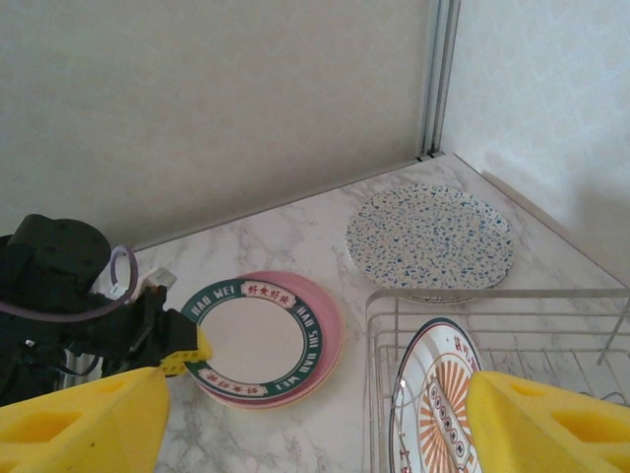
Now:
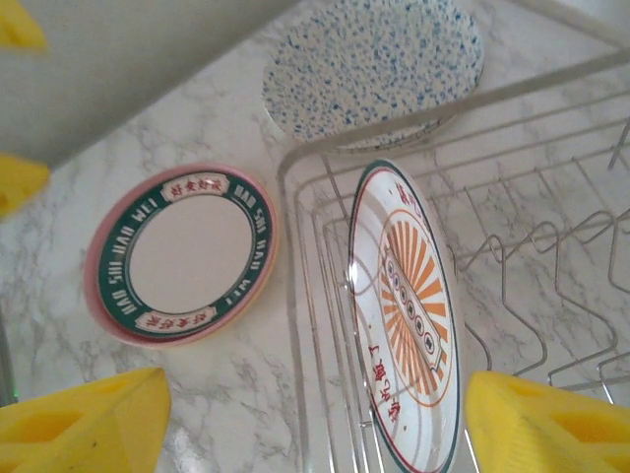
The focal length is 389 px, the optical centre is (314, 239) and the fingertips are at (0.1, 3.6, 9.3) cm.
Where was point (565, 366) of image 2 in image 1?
out of view
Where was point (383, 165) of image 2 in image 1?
[448, 322]
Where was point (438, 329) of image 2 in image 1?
[470, 439]
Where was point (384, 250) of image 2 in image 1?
[430, 378]
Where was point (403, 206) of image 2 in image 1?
[455, 351]
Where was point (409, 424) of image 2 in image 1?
out of view
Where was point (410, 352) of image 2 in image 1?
[441, 456]
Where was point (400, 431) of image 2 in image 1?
out of view
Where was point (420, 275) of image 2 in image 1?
[461, 401]
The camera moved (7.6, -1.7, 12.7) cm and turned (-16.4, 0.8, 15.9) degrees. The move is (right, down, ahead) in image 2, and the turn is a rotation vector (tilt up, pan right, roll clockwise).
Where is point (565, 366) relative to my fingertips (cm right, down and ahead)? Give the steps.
Match in image 1: out of view, so can't triangulate
Depth by eye ≈ 27.9 cm
Right of the camera ≈ 18.2 cm
Down from the camera ≈ 9.2 cm
From the fingertips = (right, down, depth) - fingertips = (18.2, 9.2, 27.9) - (0.1, 3.6, 9.3) = (18.1, 5.6, 18.6) cm
Would the fingertips close on that exact spot? no
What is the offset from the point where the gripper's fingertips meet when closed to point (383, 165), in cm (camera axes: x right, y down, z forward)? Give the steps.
Match in image 1: (448, 322)
Lens distortion: small
With the camera's turn undone = (448, 322) rotated by (16.4, -0.8, -15.9) degrees = (443, 172)
Shift in x = 443 - 383 = 60 px
Pixels from centre = 443 - 314 = 129 px
Depth = (focal length * move right - pixels from centre * move ahead) / shift = (389 * 7.6 - 129 * 12.7) / 60 = (2956.4 - 1638.3) / 60 = 1318.1 / 60 = 22.0 cm
Right of the camera = (x - centre x) * depth / focal length = (383 - 314) * 22.0 / 389 = 3.9 cm
Down from the camera = (y - centre y) * depth / focal length = (165 - 239) * 22.0 / 389 = -4.2 cm
From the fingertips = (right, down, depth) - fingertips = (3.9, -4.2, 22.0) - (0.1, 3.6, 9.3) = (3.8, -7.8, 12.7) cm
Would the fingertips close on that exact spot? no
